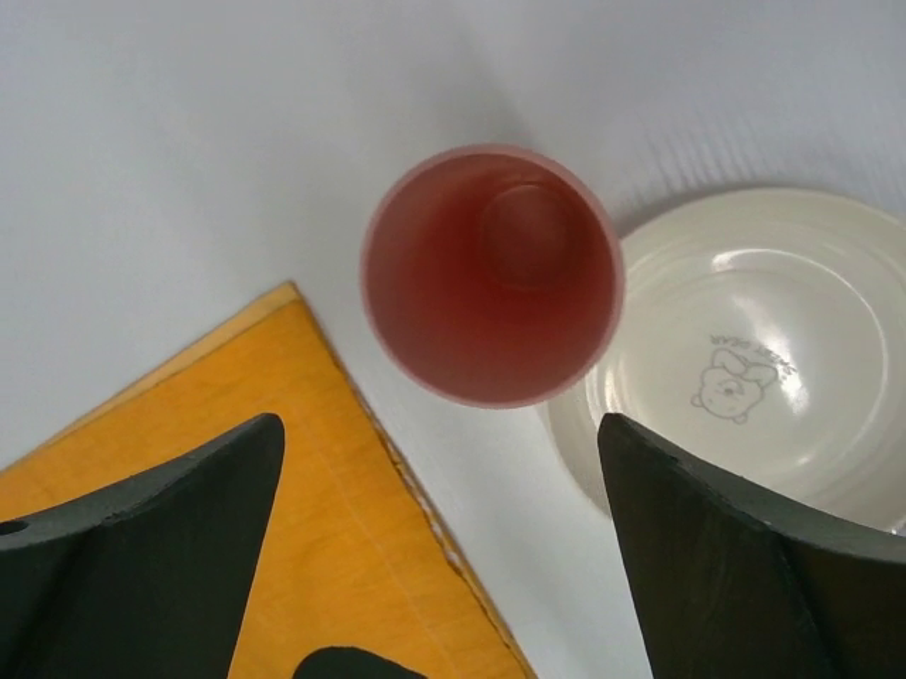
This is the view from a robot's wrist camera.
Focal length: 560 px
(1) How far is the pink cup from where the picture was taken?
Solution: 303mm
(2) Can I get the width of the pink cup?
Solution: 86mm
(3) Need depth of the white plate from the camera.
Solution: 284mm
